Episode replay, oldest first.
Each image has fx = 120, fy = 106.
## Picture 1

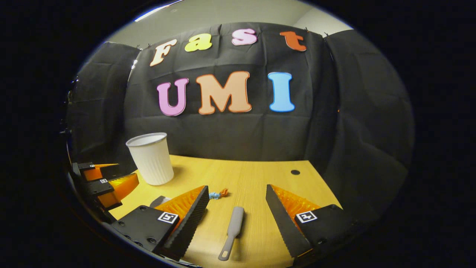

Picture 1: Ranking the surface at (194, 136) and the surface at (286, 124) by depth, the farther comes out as the surface at (194, 136).
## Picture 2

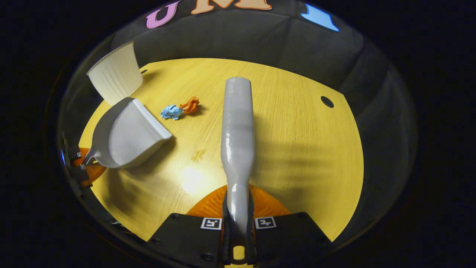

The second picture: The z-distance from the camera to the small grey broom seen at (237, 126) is 10.8 cm.
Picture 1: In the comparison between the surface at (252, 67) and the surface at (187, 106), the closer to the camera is the surface at (252, 67).
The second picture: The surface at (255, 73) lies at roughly 30.9 cm from the camera.
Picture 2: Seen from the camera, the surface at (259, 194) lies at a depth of 10.7 cm.
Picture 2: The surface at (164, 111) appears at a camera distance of 22.2 cm.
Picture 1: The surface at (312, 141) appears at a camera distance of 67.0 cm.
